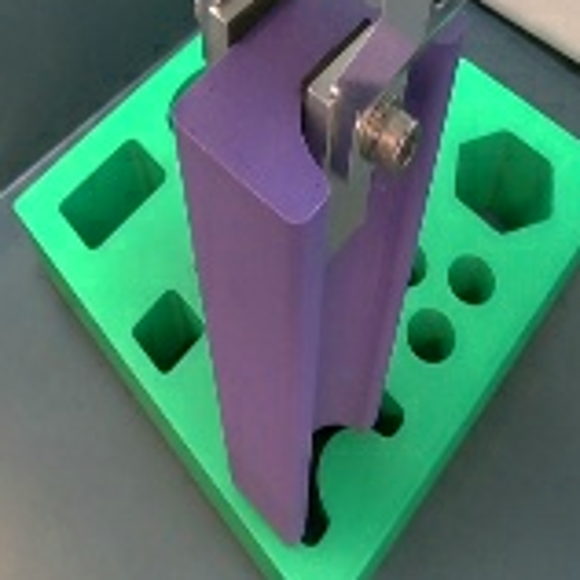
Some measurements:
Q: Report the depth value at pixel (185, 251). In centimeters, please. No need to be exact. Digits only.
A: 29
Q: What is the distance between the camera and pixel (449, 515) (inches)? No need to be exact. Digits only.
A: 11
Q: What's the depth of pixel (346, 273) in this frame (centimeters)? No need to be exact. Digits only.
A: 18
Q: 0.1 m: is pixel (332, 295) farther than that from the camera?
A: Yep.
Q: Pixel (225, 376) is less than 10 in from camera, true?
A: Yep.
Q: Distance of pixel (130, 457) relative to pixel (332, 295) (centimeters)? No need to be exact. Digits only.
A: 16
